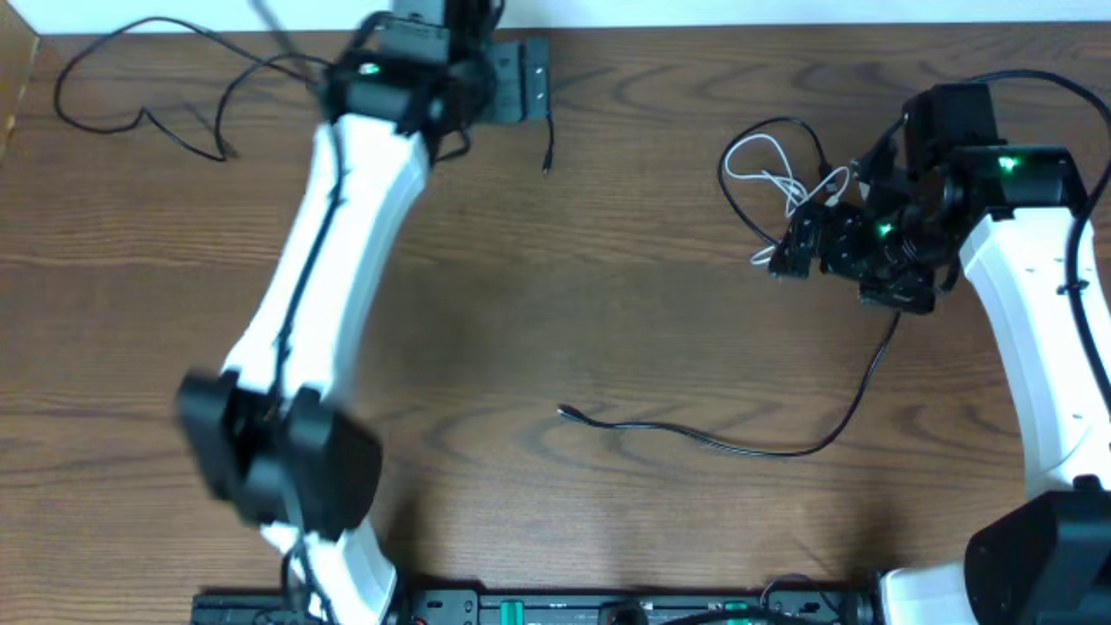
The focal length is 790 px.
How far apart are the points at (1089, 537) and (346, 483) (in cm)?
40.1
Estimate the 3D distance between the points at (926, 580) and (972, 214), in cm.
28.8
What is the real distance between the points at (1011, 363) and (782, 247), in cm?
28.3
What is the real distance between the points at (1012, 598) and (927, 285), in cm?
31.3
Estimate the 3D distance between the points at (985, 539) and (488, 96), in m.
0.484
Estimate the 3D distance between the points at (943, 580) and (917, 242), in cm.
25.1
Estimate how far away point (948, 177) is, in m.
0.521
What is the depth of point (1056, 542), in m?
0.401
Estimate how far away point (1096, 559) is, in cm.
40.5
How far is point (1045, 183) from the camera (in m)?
0.500
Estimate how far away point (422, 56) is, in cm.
55.6
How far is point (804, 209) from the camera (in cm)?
69.3
